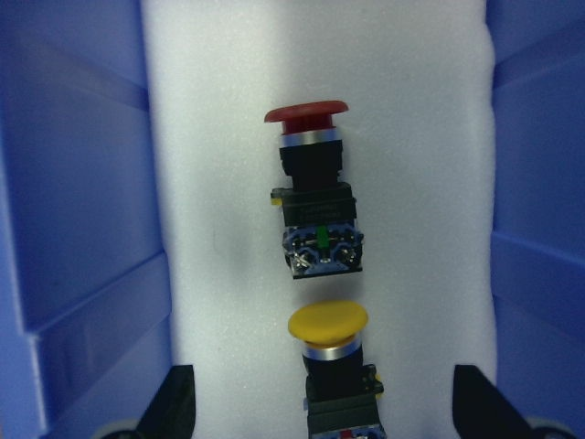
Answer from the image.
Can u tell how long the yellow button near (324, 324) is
I'd guess 3.7 cm.
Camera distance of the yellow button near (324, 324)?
It's roughly 19.8 cm from the lens.
